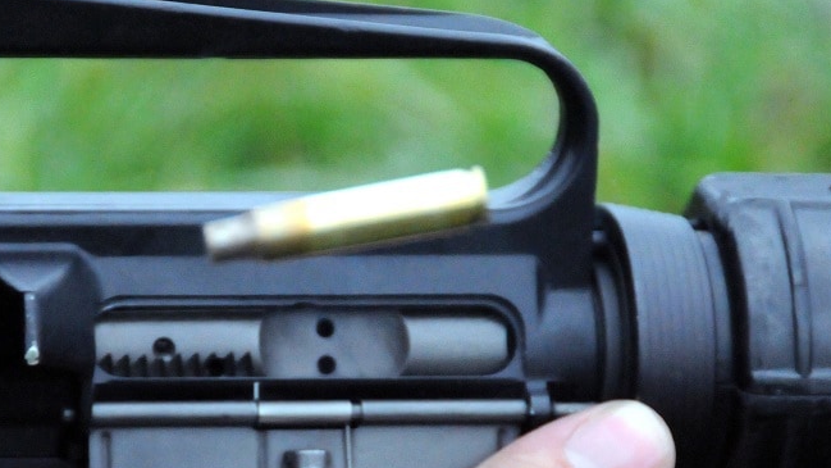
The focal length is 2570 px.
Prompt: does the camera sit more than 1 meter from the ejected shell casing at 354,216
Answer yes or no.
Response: No

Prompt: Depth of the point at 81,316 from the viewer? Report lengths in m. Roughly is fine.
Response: Somewhere near 0.43 meters.

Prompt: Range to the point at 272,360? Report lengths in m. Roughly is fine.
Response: It's 0.45 meters away.

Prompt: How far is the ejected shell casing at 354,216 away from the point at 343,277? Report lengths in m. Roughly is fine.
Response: I get 0.05 meters.

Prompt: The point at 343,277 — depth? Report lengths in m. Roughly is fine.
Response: Close to 0.45 meters.

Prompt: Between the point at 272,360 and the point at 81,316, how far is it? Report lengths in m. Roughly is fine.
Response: Roughly 0.04 meters in a straight line.

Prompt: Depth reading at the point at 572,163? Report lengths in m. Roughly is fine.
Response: Approximately 0.45 meters.

